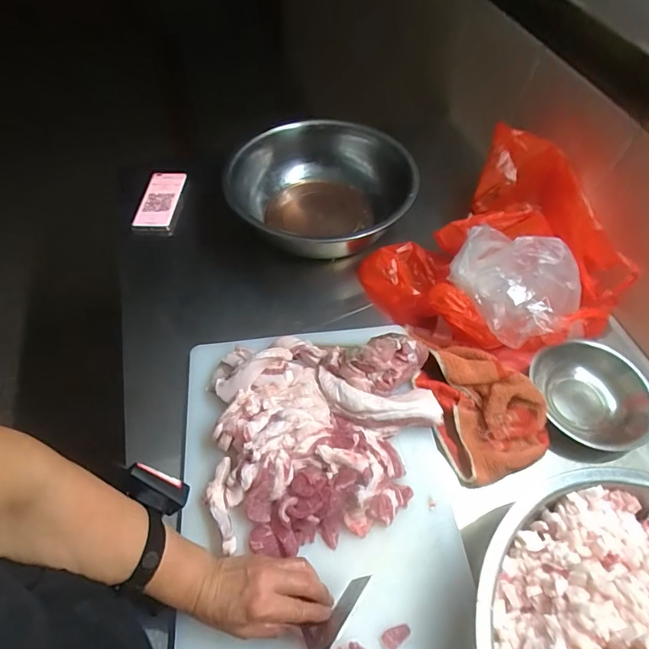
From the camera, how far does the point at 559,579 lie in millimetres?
407

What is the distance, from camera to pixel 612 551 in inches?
16.08

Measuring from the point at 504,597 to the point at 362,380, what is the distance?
10.84 inches

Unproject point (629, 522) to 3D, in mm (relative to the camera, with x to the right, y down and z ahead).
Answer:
(309, 201, 424)

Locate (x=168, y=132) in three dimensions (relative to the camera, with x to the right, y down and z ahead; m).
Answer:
(-0.275, -0.337, 0.735)

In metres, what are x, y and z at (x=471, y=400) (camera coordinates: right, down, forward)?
(0.198, 0.103, 0.565)

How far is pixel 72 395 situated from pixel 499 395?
120.0 cm

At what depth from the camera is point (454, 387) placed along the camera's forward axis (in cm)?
57.5

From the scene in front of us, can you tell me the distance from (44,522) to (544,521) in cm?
47.7

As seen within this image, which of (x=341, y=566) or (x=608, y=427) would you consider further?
(x=608, y=427)

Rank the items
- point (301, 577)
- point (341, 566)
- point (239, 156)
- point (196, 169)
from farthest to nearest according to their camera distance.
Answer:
point (196, 169), point (239, 156), point (341, 566), point (301, 577)

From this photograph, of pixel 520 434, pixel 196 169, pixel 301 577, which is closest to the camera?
pixel 301 577

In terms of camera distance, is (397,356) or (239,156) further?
(239,156)

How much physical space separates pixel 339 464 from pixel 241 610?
178mm

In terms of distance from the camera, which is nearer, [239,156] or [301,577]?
[301,577]

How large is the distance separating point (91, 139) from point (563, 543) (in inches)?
36.65

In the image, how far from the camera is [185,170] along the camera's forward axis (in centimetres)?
84.7

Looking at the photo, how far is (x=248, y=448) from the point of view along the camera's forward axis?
513 millimetres

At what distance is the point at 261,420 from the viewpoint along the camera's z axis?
0.536 metres

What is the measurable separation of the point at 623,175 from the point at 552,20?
0.361m

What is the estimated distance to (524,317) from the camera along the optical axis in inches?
22.75

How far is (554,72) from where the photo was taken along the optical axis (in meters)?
0.681

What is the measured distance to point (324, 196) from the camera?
2.827 feet
